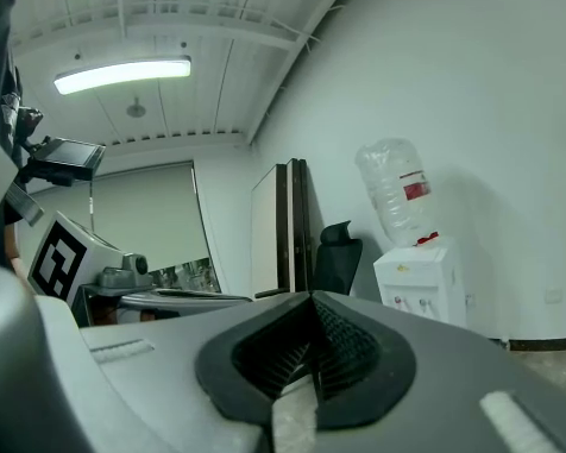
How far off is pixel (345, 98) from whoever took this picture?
Roughly 108.2 centimetres
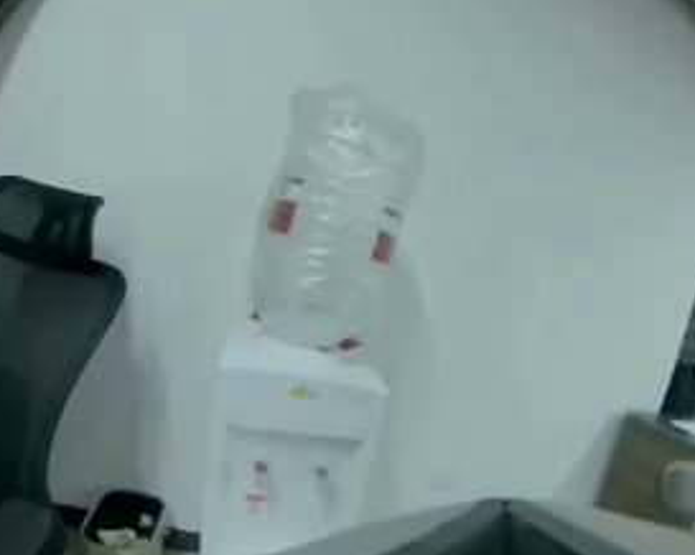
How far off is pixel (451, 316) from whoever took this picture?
Roughly 113.4 centimetres
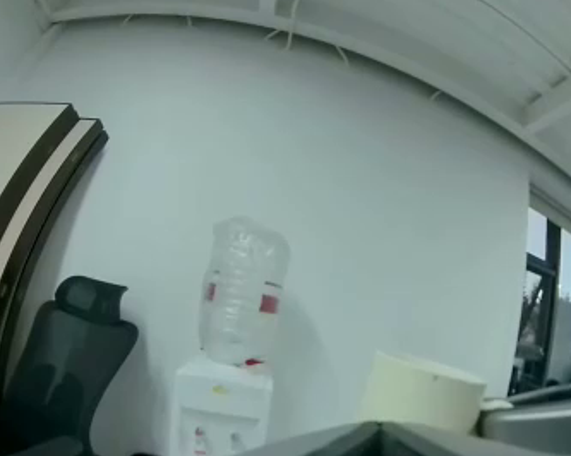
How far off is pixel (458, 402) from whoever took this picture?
Roughly 10.3 centimetres
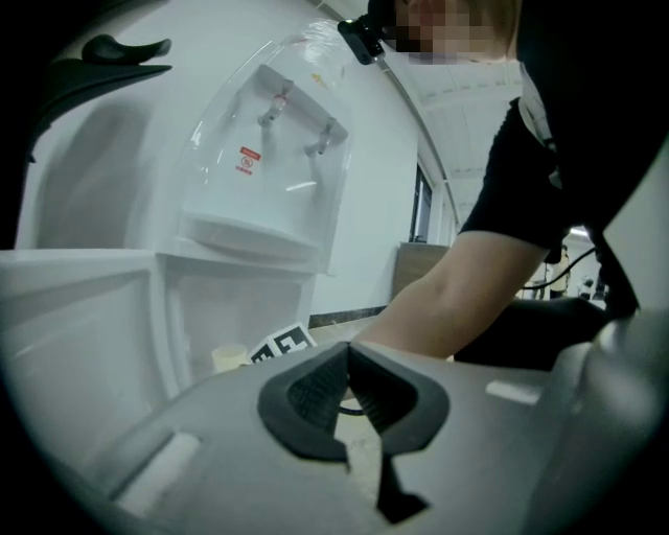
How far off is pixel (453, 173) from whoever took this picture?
Roughly 266.0 centimetres
